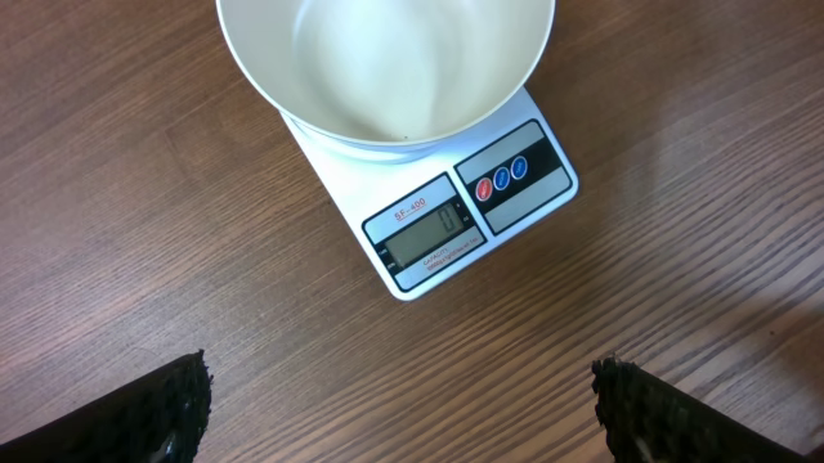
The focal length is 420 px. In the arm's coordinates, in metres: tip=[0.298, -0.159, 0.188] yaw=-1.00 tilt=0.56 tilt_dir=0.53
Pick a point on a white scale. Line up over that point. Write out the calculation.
White scale: pixel (435, 207)
Spot straight below the gripper: (403, 308)
Error right in the picture ≈ 0.020 m
Error up in the picture ≈ 0.069 m
Picture right, in the arm's axes = (cos(yaw), sin(yaw)) = (cos(-1.00), sin(-1.00)) = (0.540, -0.841)
Picture up, in the arm's axes = (-sin(yaw), cos(yaw)) = (0.841, 0.540)
Move = error right × picture right + error up × picture up = 0.020 × (0.540, -0.841) + 0.069 × (0.841, 0.540) = (0.069, 0.020) m
Target = tip + move = (0.298, -0.159) + (0.069, 0.020) = (0.367, -0.139) m
Distance to move = √(0.069² + 0.020²) = 0.072 m
Lined up already (within 0.02 m)? 0.072 ≥ 0.02, so no
